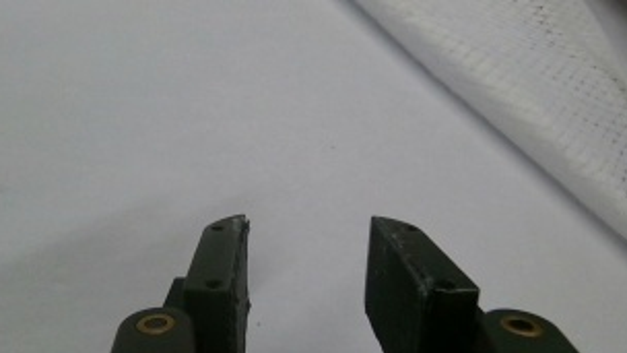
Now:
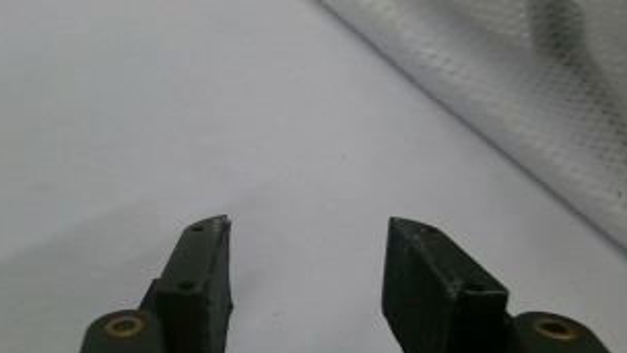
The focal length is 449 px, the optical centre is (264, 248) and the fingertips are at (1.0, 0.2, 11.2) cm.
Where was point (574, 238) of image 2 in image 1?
[572, 229]
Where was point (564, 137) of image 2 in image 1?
[569, 118]
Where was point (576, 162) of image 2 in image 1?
[580, 145]
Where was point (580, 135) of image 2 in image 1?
[591, 115]
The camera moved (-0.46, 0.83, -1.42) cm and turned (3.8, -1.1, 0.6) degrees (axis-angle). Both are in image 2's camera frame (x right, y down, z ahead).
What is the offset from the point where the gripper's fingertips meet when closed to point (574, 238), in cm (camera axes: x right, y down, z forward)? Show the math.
Same point in image 1: (572, 229)
Lens distortion: small
With the camera's turn undone = (572, 229) rotated by (-3.8, 1.1, -0.6) degrees = (585, 255)
Disparity in y = 255 - 238 = 17 px
Pixels from centre = 255 - 248 = 7 px
Depth = (focal length × move down - pixels from centre × move ahead) / disparity = (449 × 0.83 - 7 × (-1.42)) / 17 = (372.67 - (-9.94)) / 17 = 382.61 / 17 = 22.5 cm
Right of the camera ≈ 15.7 cm
Down from the camera ≈ -0.5 cm
Offset = (right, down, depth) - fingertips = (15.7, -0.5, 22.5) - (1.0, 0.2, 11.2) = (14.7, -0.7, 11.3) cm
Between the fingers? no
